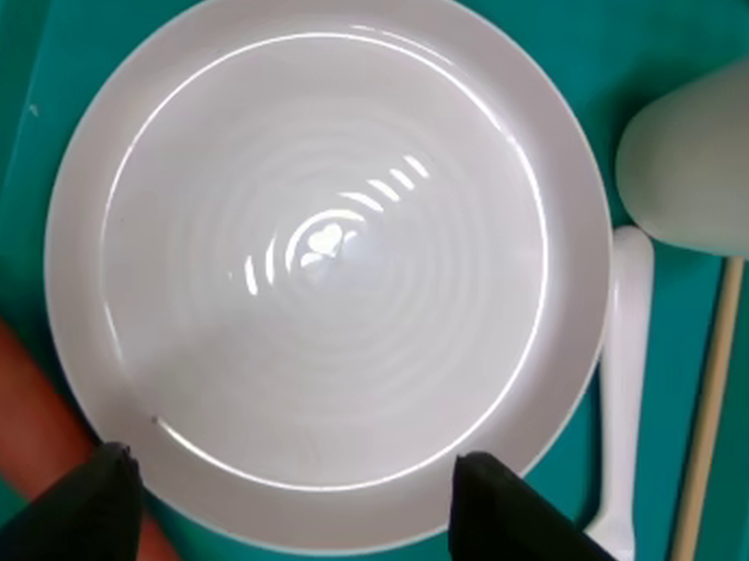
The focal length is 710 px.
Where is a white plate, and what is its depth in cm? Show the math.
Location: (327, 226)
Opposite edges: (46, 262), (607, 262)
Size in pixels = 607 - 46 = 561 px
Physical size ~ 18.5 cm
Depth = focal length * physical size / size in pixels = 710 * 18.5 / 561 = 23.4 cm
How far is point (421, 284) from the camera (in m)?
0.248
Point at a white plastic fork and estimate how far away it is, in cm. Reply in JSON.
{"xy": [631, 276], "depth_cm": 25.6}
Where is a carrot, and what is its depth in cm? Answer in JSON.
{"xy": [1, 406], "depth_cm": 19.9}
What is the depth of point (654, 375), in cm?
26.6
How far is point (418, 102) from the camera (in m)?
0.248
